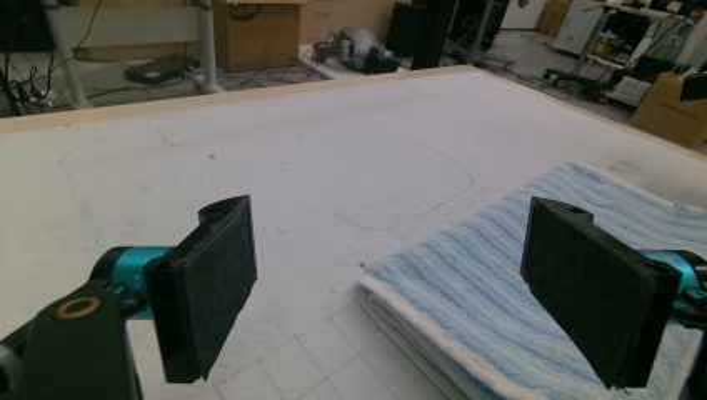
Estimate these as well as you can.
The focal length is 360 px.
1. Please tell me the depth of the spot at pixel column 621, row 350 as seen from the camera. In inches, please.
Close to 2.6 inches.
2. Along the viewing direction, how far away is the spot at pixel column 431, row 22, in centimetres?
The depth is 139.7 centimetres.
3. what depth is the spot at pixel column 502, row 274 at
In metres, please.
Around 0.228 metres.
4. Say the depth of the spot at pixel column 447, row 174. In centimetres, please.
It's roughly 32.4 centimetres from the lens.
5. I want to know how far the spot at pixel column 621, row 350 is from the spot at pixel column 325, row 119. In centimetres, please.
~34.2 centimetres
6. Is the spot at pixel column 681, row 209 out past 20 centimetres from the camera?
yep
